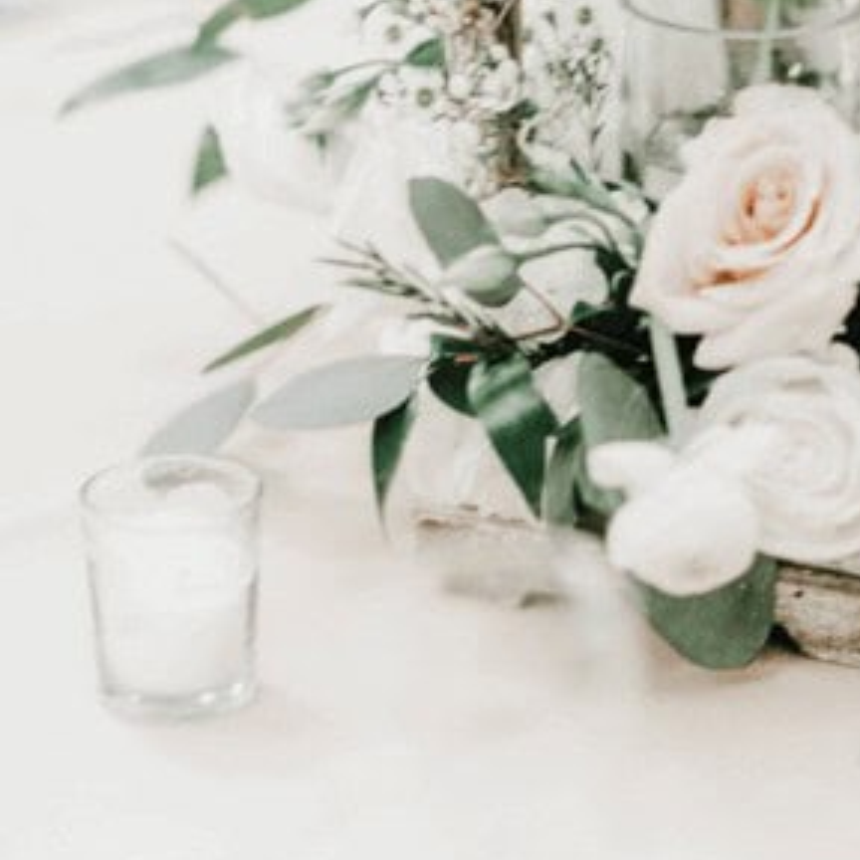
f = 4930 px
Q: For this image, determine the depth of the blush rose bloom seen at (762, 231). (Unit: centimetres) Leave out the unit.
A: 120
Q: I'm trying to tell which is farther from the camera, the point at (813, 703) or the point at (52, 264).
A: point at (52, 264)
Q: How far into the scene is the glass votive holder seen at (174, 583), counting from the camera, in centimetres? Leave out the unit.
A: 121
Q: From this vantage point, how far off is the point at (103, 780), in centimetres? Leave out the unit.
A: 119
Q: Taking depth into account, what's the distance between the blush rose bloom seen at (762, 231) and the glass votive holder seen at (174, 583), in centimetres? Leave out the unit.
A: 17
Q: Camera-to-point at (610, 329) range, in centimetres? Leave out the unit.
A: 124
